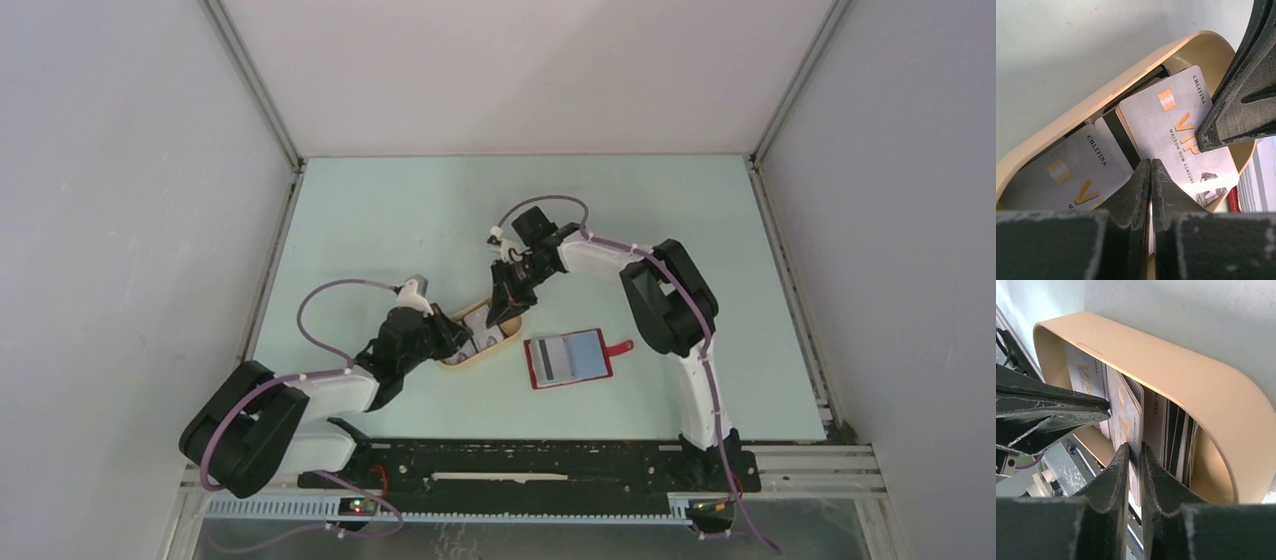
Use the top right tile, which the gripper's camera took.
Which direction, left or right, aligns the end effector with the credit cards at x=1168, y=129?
Right.

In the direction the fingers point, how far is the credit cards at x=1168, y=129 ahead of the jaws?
2.2 cm.

